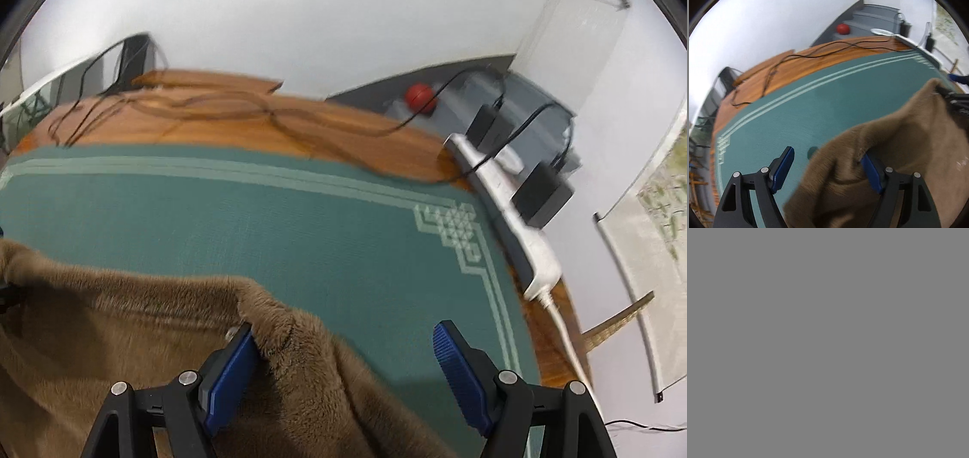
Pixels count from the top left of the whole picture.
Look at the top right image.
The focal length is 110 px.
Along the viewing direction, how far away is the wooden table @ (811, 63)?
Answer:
25.8 centimeters
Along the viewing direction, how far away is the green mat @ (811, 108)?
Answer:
17.8 centimeters
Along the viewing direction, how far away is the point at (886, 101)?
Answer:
16.2 centimeters
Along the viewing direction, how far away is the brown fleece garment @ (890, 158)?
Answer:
11.0 centimeters
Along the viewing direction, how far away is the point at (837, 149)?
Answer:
10.9 centimeters
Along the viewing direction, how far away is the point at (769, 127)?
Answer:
17.4 centimeters
